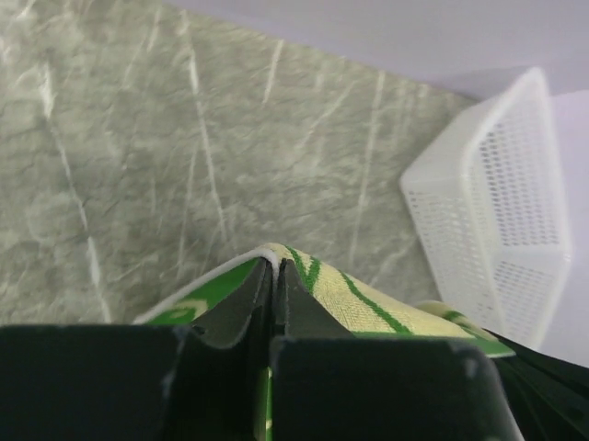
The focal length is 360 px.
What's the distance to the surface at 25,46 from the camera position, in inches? 8.3 in
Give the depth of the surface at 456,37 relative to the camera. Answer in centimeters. 36.6 cm
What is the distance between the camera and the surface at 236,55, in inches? 11.8 in
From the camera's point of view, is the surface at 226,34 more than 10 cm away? yes
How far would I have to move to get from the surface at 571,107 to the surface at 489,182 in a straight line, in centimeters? 18.0 cm
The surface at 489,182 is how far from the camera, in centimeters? 57.8 cm
